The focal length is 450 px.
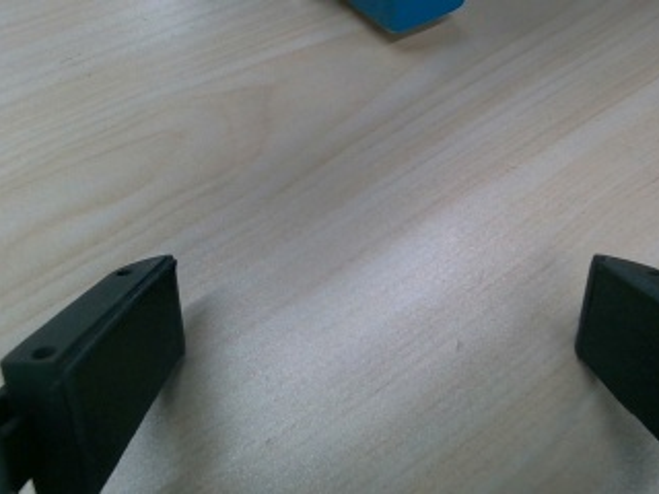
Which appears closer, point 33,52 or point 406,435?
point 406,435

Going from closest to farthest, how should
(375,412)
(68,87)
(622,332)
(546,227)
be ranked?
(622,332), (375,412), (546,227), (68,87)

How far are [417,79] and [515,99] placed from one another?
0.031 m

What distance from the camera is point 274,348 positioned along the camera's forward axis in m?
0.102

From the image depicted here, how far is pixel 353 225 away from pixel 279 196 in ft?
0.071

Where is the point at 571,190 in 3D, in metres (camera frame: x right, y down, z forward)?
(0.067, -0.016, 0.122)

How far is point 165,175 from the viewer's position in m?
0.125

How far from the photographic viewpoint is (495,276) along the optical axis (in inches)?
4.35

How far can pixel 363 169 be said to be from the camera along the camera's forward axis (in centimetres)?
12.5

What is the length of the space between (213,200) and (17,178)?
56mm

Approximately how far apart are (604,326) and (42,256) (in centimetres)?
12.8

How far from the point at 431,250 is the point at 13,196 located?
0.113 m

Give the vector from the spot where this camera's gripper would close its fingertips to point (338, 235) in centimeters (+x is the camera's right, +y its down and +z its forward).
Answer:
(-0.8, -1.0, 0.2)

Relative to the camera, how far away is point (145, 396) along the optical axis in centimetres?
7.4

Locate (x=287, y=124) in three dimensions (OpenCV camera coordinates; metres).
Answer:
(-0.012, -0.036, 0.133)

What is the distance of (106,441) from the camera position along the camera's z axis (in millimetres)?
64

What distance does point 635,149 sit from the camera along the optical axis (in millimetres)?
129

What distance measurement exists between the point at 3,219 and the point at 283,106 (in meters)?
0.083

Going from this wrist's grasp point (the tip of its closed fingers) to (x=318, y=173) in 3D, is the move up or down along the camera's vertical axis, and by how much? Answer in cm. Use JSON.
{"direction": "up", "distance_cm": 2.8}

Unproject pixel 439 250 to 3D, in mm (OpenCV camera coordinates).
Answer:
(28, 1, 114)

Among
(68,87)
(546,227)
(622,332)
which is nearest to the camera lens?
(622,332)

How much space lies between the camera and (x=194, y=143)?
0.427ft

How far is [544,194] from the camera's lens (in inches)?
4.78

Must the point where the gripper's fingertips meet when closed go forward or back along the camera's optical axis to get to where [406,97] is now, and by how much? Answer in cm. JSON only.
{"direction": "forward", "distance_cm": 2.5}

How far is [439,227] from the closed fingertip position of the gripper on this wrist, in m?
0.022

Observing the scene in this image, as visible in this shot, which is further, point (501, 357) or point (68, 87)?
point (68, 87)

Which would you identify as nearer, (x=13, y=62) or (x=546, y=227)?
(x=546, y=227)
